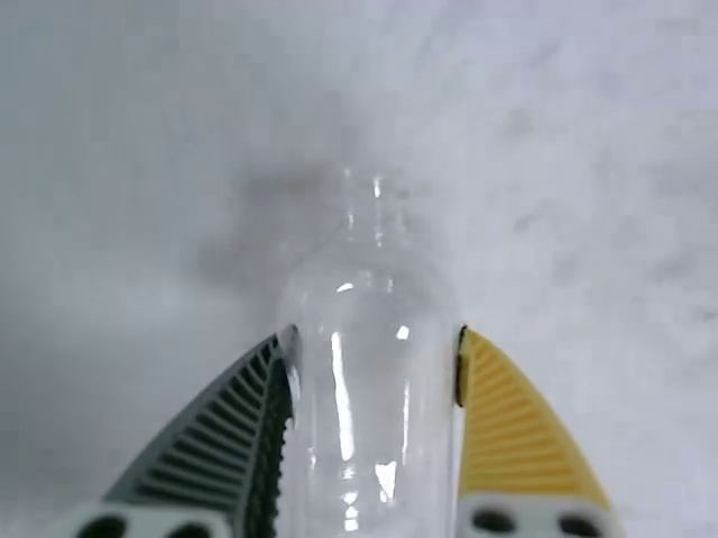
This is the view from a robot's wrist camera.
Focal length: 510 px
- The point at [619, 140] is how far from the camera?
a: 22.4 cm
b: 7.5 cm
c: 4.4 cm
d: 13.0 cm
- d
- Quick one: depth of the point at [558, 110]?
a: 12.8 cm
b: 23.4 cm
- a
- Which of the point at [191, 450] and the point at [479, 137] is the camera farther from?
a: the point at [479, 137]
b: the point at [191, 450]
- a
- From this vantage point, how far off is the point at [267, 402]?
a: 10.3 cm
b: 4.9 cm
c: 2.3 cm
d: 1.1 cm
- a
- Find the depth of the point at [97, 491].
a: 14.7 cm
b: 21.7 cm
- a
- Could you check if the point at [687, 396] is closer to the camera than 20 cm?
a: No
b: Yes
- b
